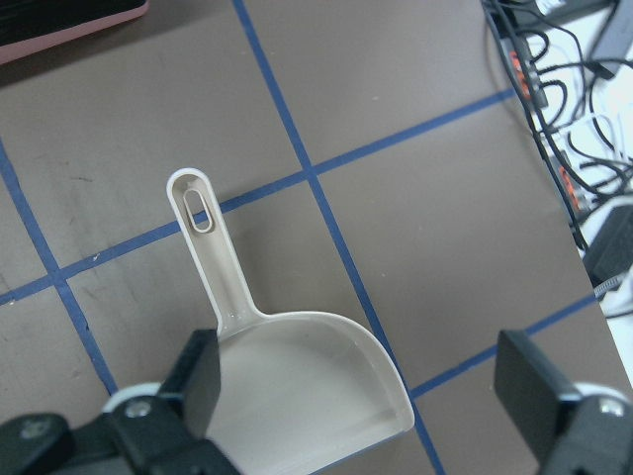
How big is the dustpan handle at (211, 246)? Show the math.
Physical span ≈ 15.7 cm
Edges: (183, 168), (241, 328)
Span in pixels = sqrt((241 - 183)^2 + (328 - 168)^2) = 170 px
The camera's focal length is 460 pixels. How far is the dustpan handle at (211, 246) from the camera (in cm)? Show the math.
Depth = focal length * physical span / span in pixels = 460 * 15.7 / 170 = 42.5 cm
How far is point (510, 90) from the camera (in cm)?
50.8
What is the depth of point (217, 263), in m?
0.426
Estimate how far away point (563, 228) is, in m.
0.502
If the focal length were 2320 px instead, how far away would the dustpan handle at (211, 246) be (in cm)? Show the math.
Depth = focal length * physical span / span in pixels = 2320 * 15.7 / 170 = 214.3 cm
